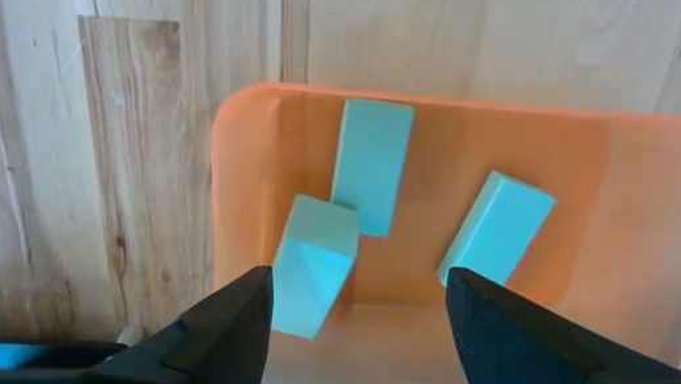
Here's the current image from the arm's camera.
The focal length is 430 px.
depth at the orange bin at x=643, y=171 (millimetres): 219
the spot at x=632, y=60 distance to camera (millimetres): 202
line length the orange bin at x=643, y=171 to the spot at x=56, y=49 (millimetres): 286
true distance the spot at x=255, y=176 to the spot at x=467, y=117 (millimetres): 105
depth at the spot at x=645, y=147 (millimetres): 215
depth to the spot at x=255, y=176 (millimetres): 211
the spot at x=131, y=278 observed depth (millimetres): 226
